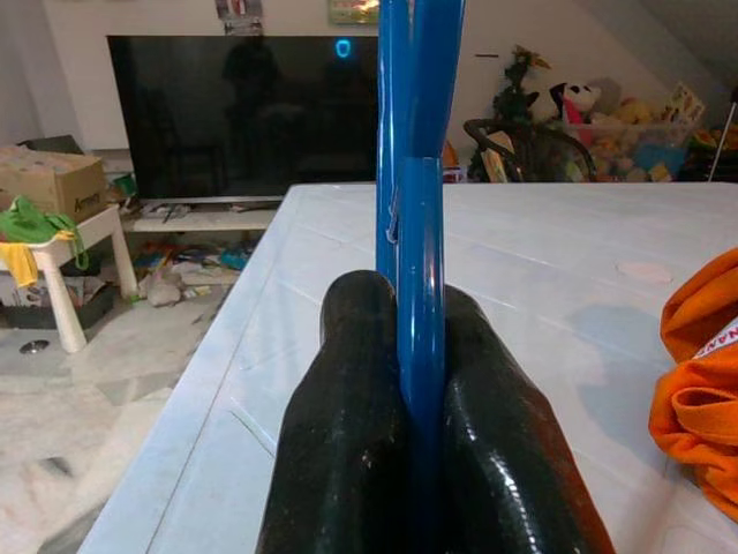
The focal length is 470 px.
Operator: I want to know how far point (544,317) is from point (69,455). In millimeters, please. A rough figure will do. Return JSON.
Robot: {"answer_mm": 1285}
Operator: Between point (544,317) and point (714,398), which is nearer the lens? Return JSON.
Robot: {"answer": "point (714,398)"}
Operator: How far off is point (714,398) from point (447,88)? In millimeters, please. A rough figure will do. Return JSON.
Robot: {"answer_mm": 198}
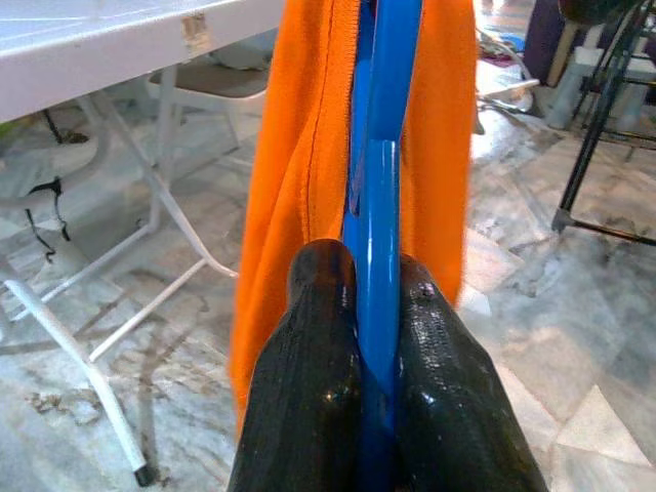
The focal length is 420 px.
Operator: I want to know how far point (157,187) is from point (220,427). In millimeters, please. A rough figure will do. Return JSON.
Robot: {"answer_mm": 513}
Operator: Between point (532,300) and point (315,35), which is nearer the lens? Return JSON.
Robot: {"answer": "point (315,35)"}
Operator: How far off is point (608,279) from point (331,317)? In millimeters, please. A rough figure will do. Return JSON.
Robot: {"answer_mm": 1337}
